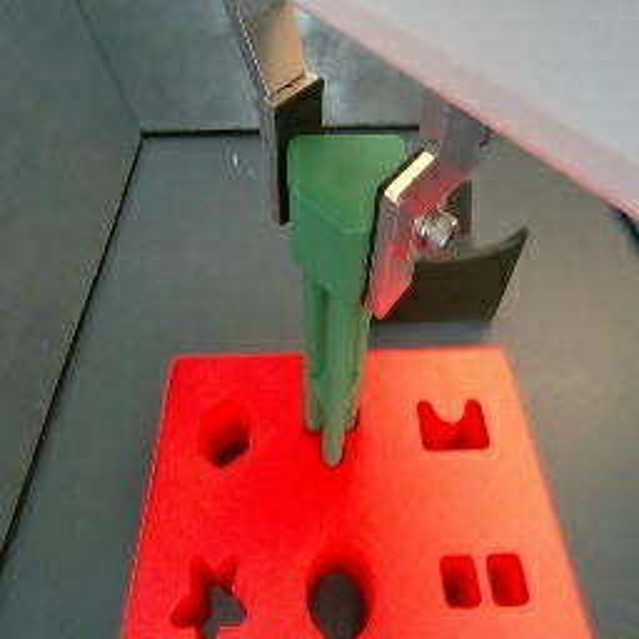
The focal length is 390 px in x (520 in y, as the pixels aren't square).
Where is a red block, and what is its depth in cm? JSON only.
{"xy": [438, 507], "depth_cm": 21.8}
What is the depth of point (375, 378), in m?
0.259
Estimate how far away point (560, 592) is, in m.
0.197
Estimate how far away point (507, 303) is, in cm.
35.5
